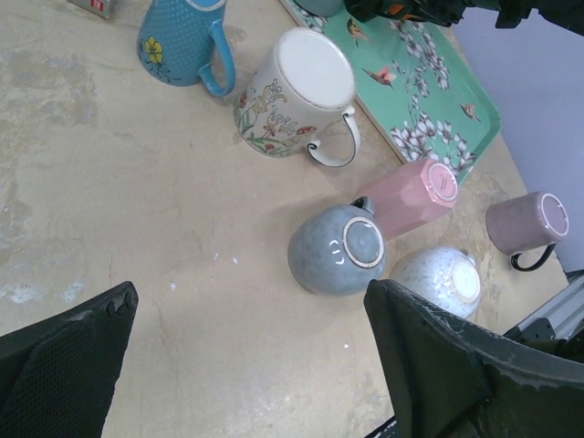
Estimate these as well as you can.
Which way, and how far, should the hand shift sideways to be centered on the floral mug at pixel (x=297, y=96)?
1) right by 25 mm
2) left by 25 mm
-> 1) right by 25 mm
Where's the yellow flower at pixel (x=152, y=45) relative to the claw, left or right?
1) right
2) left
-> 2) left
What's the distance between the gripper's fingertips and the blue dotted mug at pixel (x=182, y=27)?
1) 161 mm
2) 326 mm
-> 2) 326 mm
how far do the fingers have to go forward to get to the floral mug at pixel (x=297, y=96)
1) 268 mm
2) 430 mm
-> 1) 268 mm
